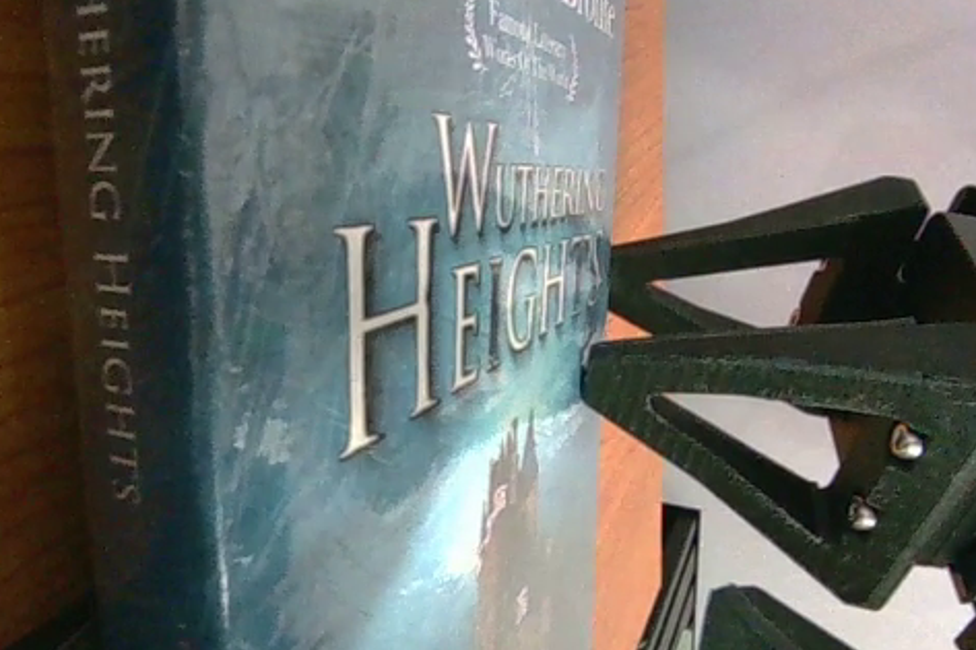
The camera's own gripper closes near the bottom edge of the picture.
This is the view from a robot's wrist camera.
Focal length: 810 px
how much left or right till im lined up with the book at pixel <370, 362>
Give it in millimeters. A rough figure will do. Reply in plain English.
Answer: Just about 7 millimeters left.
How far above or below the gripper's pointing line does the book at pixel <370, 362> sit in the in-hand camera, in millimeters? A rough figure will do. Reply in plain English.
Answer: You need 31 millimeters up.
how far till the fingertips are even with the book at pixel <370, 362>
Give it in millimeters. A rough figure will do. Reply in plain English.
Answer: Close to 9 millimeters.
